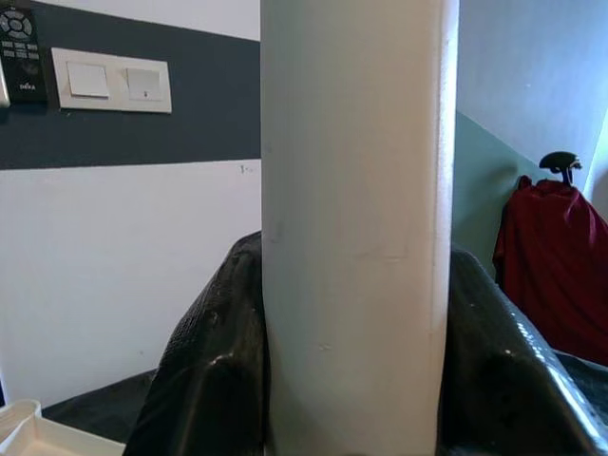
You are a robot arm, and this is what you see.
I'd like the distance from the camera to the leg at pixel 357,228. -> 5.8 cm
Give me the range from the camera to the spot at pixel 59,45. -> 51.5 cm
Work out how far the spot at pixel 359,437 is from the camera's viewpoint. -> 6.1 cm
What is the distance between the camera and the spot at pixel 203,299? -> 6.6 cm
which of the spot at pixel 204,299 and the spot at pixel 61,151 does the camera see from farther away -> The spot at pixel 61,151
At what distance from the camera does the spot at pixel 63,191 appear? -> 54.4 cm
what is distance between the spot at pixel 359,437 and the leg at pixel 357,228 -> 3.3 cm
